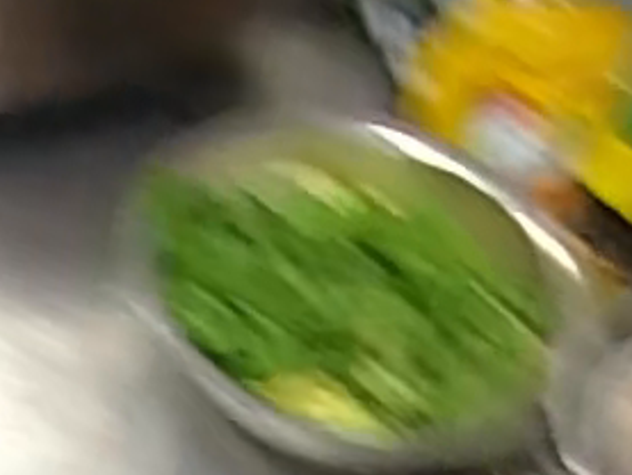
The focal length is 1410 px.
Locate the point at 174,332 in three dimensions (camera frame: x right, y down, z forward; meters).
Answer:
(-0.091, 0.061, 0.911)

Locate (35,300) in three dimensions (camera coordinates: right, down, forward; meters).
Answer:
(-0.194, 0.043, 0.965)

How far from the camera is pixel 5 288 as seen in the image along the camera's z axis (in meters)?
0.975

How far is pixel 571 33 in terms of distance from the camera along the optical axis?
3.308ft

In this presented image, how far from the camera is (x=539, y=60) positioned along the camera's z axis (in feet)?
3.367

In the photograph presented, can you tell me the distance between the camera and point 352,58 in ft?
3.912

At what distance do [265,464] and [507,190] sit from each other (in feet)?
0.883

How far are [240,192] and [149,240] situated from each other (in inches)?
2.72

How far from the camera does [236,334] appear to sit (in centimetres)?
89.2

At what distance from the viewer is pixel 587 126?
3.245 feet

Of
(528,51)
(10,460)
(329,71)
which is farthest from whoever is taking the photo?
(329,71)

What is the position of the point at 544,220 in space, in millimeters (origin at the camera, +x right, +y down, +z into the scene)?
(149, -10, 974)

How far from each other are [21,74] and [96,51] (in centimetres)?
5.6

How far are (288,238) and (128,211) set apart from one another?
11.7 cm

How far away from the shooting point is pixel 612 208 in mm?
969

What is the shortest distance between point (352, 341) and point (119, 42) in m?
0.307

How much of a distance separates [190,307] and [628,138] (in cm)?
30.0

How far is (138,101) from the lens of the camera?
104.4 cm

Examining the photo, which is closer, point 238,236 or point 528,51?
point 238,236

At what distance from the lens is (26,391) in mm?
910

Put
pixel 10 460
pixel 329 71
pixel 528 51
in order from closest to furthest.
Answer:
pixel 10 460 → pixel 528 51 → pixel 329 71

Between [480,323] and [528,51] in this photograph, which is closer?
[480,323]
